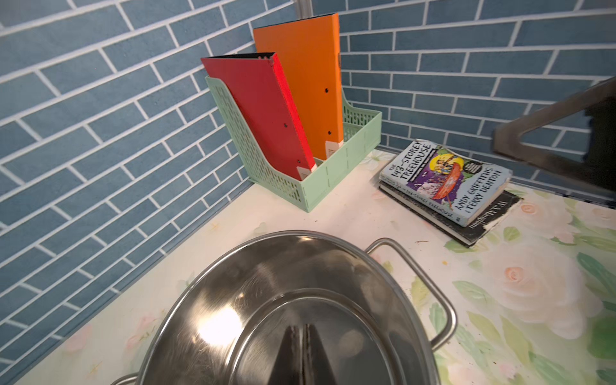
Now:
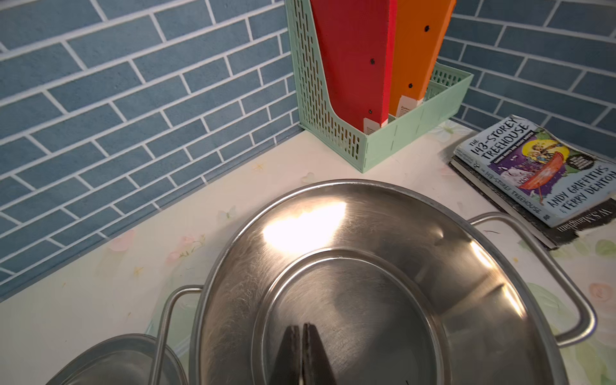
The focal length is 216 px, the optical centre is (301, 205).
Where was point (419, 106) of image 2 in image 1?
[342, 147]
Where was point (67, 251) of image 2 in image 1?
[16, 366]
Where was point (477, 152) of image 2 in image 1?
[396, 175]
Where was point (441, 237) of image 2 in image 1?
[349, 268]
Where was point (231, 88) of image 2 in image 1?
[174, 165]
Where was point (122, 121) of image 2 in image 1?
[67, 220]
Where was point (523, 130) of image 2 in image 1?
[427, 149]
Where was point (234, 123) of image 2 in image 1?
[183, 193]
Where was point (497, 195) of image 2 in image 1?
[419, 208]
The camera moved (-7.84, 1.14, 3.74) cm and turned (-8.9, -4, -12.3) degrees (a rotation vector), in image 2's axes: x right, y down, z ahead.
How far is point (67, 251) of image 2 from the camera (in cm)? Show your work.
In image 1: (16, 366)
Lens distortion: small, but non-square pixels can throw off triangulation
Depth by eye ≈ 46.2 cm
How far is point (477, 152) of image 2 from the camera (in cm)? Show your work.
In image 1: (396, 175)
Lens distortion: small
With the camera's turn undone = (396, 175) rotated by (8.9, 4, 12.3) degrees = (426, 163)
Disparity in x = 426 − 477 = -51 px
Pixels from centre = 426 − 301 = 125 px
Depth = (focal length × move right − pixels from centre × move ahead) / disparity = (216 × (-7.84) − 125 × 3.74) / (-51) = (-1693.44 − 467.5) / (-51) = -2160.94 / (-51) = 42.4 cm
